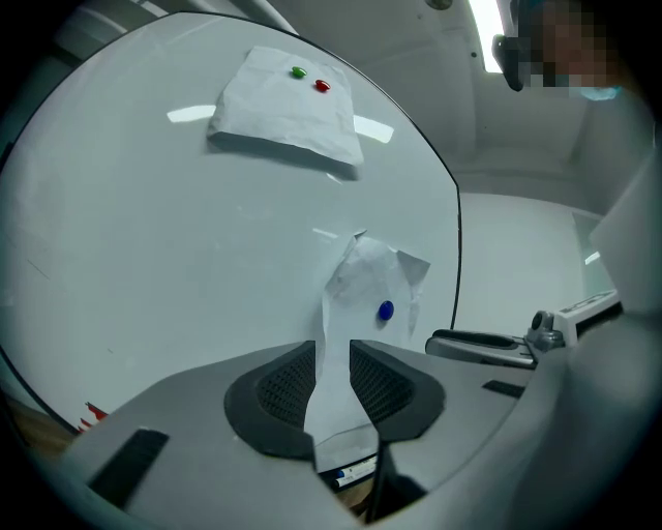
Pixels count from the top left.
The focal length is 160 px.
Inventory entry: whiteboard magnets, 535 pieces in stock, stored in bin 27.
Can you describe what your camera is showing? My gripper is in front of a whiteboard that has creased white papers held up by coloured magnets, with a person partly visible at the upper right.
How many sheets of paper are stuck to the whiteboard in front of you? two sheets
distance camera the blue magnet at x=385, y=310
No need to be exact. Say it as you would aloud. twenty-one centimetres
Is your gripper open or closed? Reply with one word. Open
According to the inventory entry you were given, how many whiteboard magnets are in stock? 535 pieces
